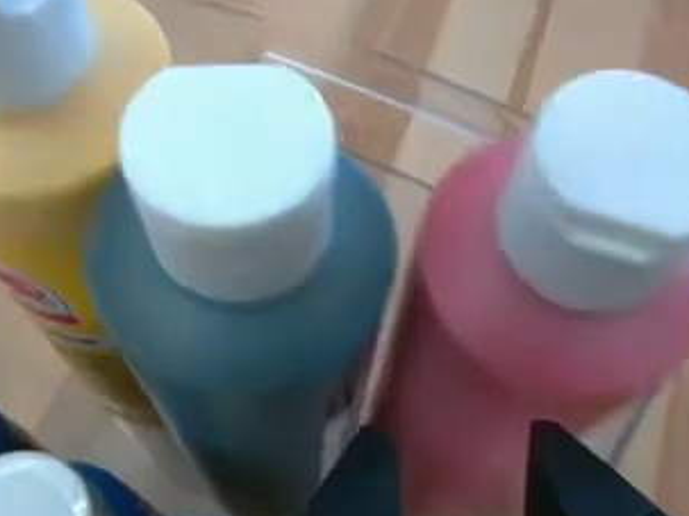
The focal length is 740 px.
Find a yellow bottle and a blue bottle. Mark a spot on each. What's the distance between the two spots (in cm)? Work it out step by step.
Yellow bottle: pixel (26, 48), depth ≈ 10.7 cm
Blue bottle: pixel (244, 237), depth ≈ 9.2 cm
Difference across the image ≈ 4.6 cm
Depth difference = 10.7 − 9.2 = 1.5 cm
Total distance = √(difference across the image² + depth difference²) = √(4.6² + 1.5²) = 4.8 cm
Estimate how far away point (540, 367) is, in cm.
11.9
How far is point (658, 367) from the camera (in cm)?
12.1
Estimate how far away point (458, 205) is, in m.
0.124
